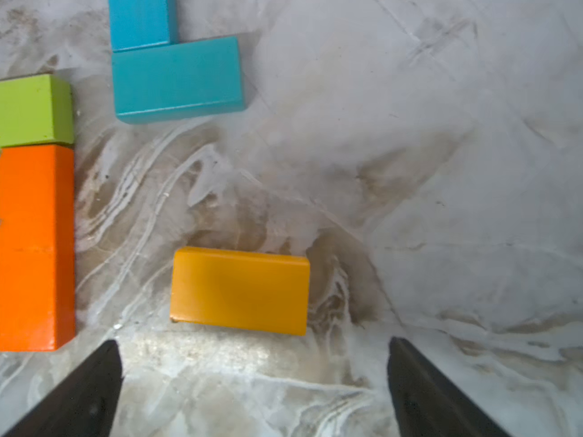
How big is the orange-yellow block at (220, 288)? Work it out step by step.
Physical span ~ 5.9 cm
Edge pixels: (172, 284), (308, 296)
Span in pixels = sqrt((308 - 172)**2 + (296 - 284)**2) = 137 px
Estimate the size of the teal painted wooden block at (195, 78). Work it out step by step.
Physical span ~ 5.9 cm
Edge pixels: (114, 89), (240, 73)
Span in pixels = sqrt((240 - 114)**2 + (89 - 73)**2) = 127 px
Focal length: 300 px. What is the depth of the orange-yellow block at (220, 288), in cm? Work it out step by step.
Depth = focal length * physical span / span in pixels = 300 * 5.9 / 137 = 12.9 cm
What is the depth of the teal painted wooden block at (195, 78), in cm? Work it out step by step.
Depth = focal length * physical span / span in pixels = 300 * 5.9 / 127 = 13.9 cm
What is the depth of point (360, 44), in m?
0.146
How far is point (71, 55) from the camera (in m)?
0.158
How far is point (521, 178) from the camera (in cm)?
13.8
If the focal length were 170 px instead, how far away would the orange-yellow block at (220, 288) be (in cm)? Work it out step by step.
Depth = focal length * physical span / span in pixels = 170 * 5.9 / 137 = 7.3 cm
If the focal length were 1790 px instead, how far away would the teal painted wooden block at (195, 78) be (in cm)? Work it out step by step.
Depth = focal length * physical span / span in pixels = 1790 * 5.9 / 127 = 83.2 cm
